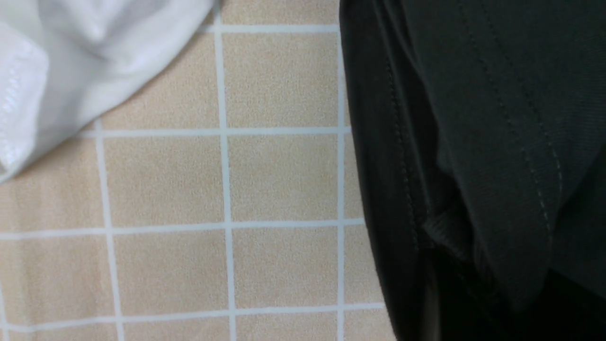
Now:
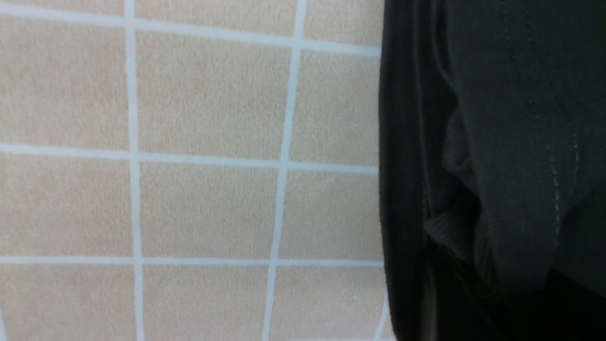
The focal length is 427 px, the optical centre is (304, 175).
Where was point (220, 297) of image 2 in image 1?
out of view
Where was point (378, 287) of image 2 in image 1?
out of view
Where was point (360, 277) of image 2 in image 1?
out of view
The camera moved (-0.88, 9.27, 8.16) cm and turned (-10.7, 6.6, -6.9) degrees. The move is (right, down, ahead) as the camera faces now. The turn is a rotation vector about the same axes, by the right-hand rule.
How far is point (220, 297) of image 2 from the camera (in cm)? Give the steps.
Same point in image 1: out of view, so can't triangulate
Depth ≈ 16.4 cm
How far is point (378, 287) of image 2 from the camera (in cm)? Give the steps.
Same point in image 1: out of view, so can't triangulate
Depth ≈ 17.4 cm
